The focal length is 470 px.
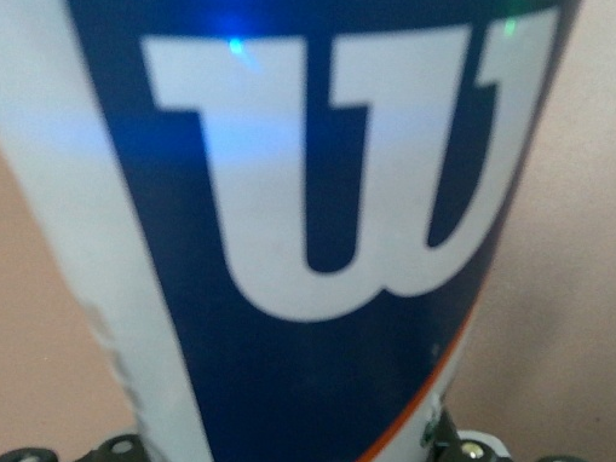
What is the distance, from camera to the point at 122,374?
0.082m

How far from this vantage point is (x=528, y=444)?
0.195 m

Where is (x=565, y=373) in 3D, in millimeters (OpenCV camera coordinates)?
(125, 69, 216)

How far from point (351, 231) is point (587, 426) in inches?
7.87

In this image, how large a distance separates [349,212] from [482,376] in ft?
0.620

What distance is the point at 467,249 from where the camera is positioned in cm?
7.3

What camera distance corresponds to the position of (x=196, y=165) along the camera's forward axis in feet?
0.188

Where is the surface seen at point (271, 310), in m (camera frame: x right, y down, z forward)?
(-0.005, 0.011, 0.067)

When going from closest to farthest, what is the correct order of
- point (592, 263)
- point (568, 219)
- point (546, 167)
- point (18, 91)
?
point (18, 91) < point (592, 263) < point (568, 219) < point (546, 167)

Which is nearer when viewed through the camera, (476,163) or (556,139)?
(476,163)

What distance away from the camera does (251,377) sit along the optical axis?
0.073 metres

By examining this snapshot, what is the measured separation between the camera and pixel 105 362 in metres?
0.232

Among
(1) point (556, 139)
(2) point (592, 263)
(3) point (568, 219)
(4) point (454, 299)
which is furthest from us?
(1) point (556, 139)

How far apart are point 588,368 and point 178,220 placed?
0.752ft

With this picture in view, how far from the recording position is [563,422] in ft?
0.656

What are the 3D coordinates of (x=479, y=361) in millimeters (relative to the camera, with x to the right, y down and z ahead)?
(85, 64, 223)

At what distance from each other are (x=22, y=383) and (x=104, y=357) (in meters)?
0.037

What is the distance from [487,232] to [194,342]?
0.049 m

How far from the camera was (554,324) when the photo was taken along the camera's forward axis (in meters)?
0.235

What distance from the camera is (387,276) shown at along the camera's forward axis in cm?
6.8

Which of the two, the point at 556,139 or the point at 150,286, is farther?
the point at 556,139

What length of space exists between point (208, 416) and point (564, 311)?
0.223 m

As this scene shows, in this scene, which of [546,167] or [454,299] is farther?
[546,167]
